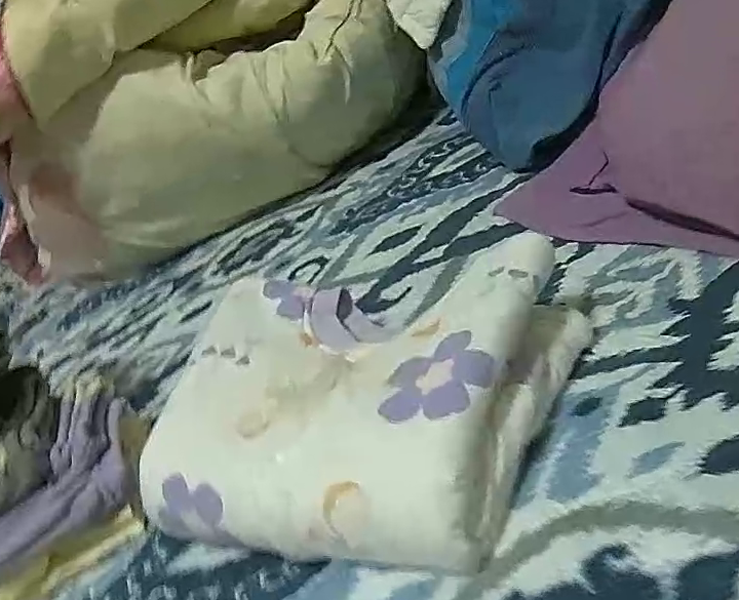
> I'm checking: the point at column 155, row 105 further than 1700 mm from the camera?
No
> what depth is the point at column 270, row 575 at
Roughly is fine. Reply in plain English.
356 mm, roughly.
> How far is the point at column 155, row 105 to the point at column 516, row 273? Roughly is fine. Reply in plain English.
Just about 477 mm.
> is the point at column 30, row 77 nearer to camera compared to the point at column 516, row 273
No
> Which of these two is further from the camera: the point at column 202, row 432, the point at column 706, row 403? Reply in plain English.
The point at column 202, row 432, it's more distant.
